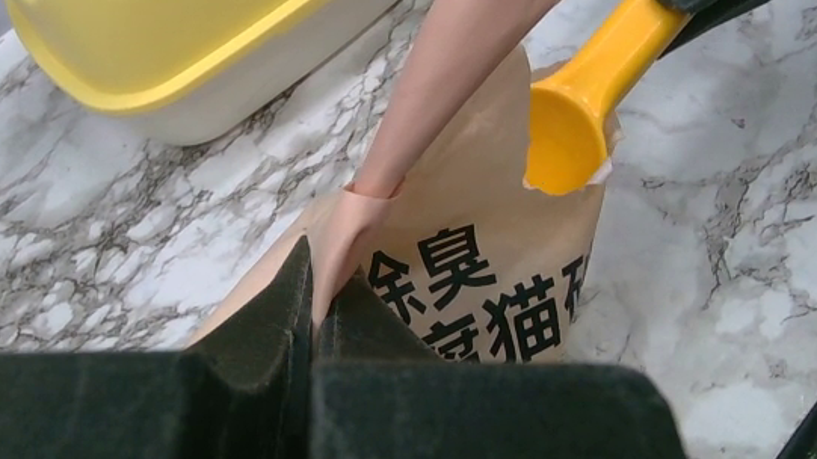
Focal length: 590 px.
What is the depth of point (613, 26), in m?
0.21
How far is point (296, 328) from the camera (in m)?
0.09
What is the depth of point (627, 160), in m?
0.37
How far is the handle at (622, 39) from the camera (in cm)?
20.0
